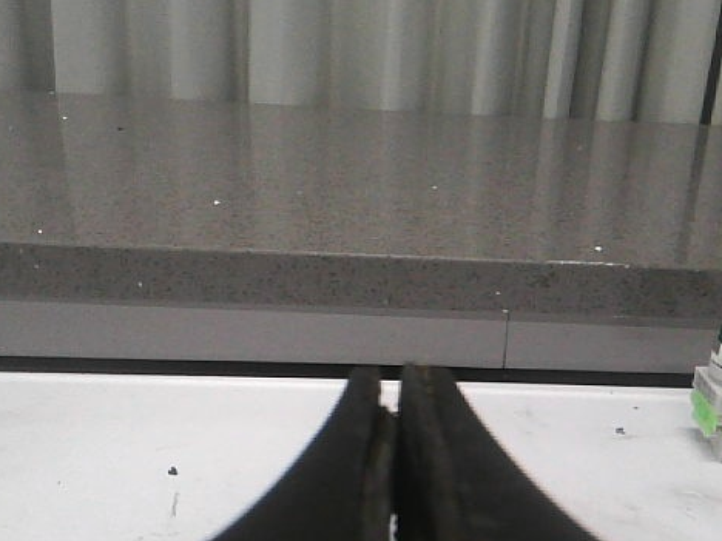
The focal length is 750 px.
[INFO] the spot at column 122, row 48 camera depth: 1.119 metres
[INFO] measured depth of the spot at column 195, row 304: 0.534 metres
[INFO] distance camera to the spot at column 209, row 68: 1.110 metres
[INFO] the spot at column 193, row 207 depth (from camera): 0.603 metres
[INFO] distance between the spot at column 175, row 427 and the spot at column 122, row 48: 0.794 metres
